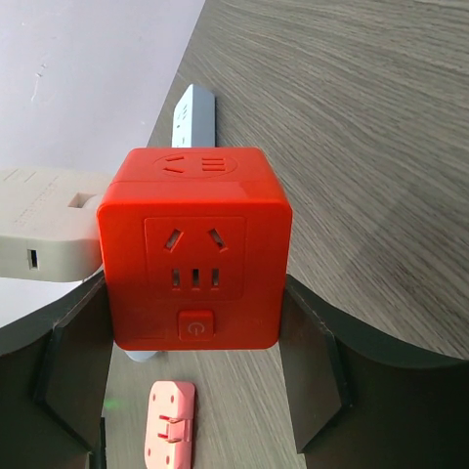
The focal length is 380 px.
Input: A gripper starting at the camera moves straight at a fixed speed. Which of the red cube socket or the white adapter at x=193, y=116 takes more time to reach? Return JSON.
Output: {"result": "the white adapter"}
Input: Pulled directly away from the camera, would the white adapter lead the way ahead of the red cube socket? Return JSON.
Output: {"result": "yes"}
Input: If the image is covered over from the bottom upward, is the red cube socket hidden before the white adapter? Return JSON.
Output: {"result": "yes"}
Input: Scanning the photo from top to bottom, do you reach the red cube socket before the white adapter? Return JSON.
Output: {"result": "no"}
